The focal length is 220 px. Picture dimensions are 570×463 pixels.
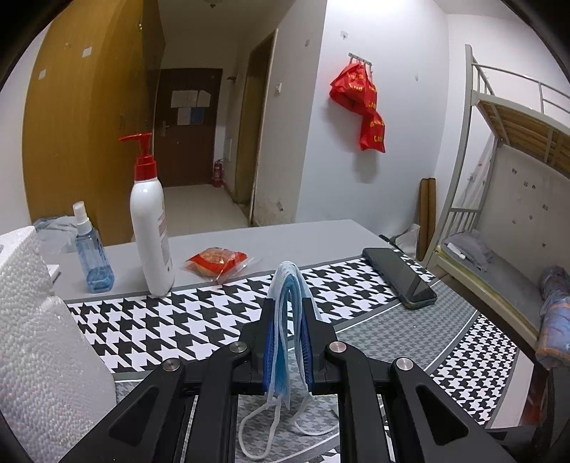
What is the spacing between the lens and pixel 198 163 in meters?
3.261

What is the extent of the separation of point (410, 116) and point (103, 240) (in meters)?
2.454

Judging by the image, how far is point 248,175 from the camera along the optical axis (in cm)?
257.7

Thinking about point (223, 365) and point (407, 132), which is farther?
point (407, 132)

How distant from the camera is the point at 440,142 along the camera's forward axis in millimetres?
1671

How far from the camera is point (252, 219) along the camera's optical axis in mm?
2196

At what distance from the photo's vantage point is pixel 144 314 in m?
0.218

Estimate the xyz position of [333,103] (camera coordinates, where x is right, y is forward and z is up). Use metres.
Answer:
(0.286, 1.097, 0.872)

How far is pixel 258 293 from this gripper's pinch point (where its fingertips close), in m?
0.163

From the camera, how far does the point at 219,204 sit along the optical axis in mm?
2696

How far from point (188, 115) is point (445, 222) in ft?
11.834

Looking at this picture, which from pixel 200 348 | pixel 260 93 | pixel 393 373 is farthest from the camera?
pixel 260 93

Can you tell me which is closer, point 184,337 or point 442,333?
point 184,337

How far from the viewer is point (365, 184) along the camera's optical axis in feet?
4.961

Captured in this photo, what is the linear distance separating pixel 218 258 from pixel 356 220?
1515 millimetres

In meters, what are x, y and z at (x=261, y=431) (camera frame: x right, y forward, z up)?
(-0.020, 0.133, -0.151)

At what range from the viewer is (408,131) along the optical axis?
1431 mm

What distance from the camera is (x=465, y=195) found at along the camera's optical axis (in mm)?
1578

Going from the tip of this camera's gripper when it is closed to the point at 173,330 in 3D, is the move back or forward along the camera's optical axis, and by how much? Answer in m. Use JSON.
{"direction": "forward", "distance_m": 0.079}

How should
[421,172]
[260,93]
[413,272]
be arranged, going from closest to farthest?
[413,272] → [421,172] → [260,93]

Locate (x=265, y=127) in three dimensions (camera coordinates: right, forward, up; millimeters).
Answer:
(-182, 1690, 1041)

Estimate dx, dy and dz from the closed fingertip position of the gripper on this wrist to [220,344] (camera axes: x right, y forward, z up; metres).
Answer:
(-0.069, 0.077, -0.067)

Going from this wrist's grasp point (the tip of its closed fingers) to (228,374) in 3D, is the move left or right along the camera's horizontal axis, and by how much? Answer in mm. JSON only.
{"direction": "left", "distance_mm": 19}

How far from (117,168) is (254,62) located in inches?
75.00

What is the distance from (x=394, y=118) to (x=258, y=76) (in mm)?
1645

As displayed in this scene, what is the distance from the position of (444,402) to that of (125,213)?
2.185m

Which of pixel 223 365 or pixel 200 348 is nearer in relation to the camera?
pixel 223 365
